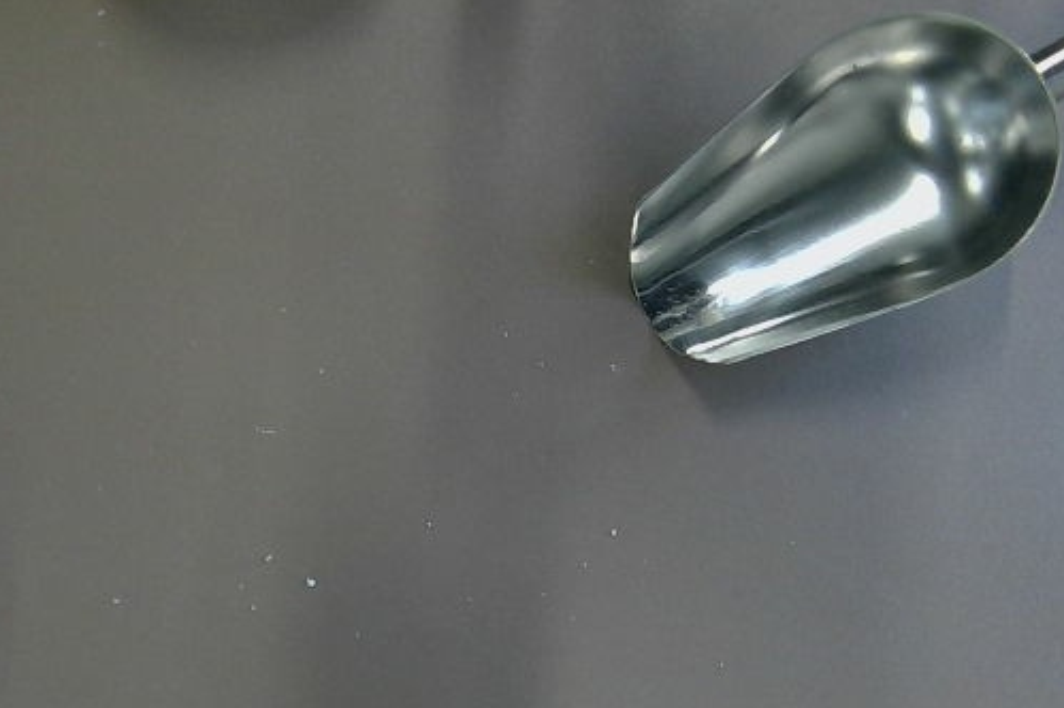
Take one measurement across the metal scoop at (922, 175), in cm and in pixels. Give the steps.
Actual size ≈ 9.5 cm
Edge pixels: (851, 32), (972, 274)
Size in the image = sqrt((972 - 851)^2 + (274 - 32)^2) = 271 px
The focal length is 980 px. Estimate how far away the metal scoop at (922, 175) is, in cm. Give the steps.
Depth = focal length * actual size / size in the image = 980 * 9.5 / 271 = 34.4 cm
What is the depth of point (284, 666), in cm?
38.5
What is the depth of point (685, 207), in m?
0.367
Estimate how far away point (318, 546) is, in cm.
38.8
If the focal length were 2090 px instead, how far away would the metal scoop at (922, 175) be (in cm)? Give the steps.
Depth = focal length * actual size / size in the image = 2090 * 9.5 / 271 = 73.3 cm
